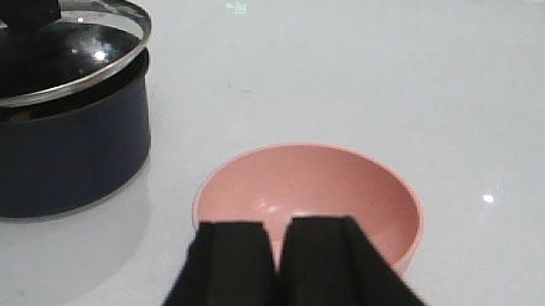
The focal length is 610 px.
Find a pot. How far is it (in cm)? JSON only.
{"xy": [34, 128], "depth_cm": 39.5}
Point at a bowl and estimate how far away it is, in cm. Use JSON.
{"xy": [270, 186], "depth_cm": 41.3}
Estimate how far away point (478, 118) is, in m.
0.568
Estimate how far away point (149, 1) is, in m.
0.833
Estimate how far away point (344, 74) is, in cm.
64.3
